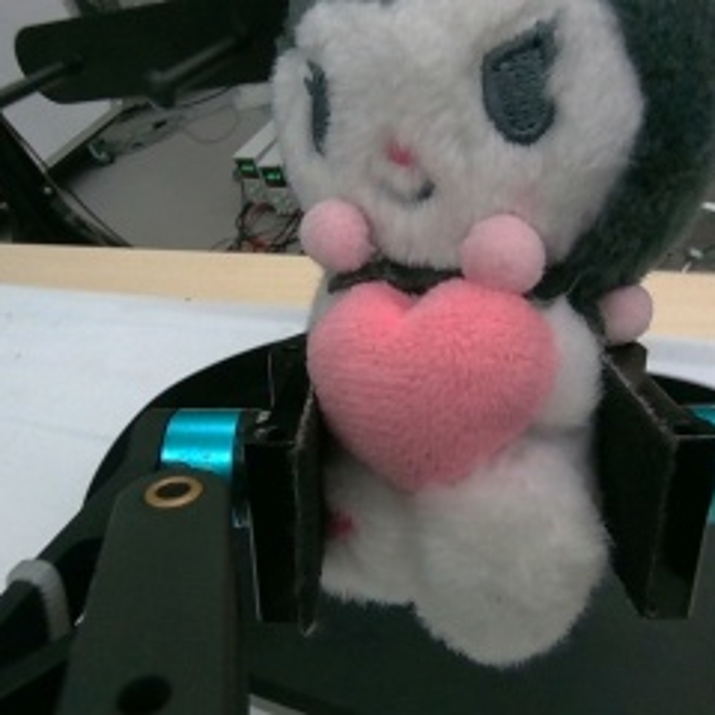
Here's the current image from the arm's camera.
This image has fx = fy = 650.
the pink heart width across (inches)	1
sensor-to-plush toy distance (inches)	3
depth reading for the pink heart (inches)	3
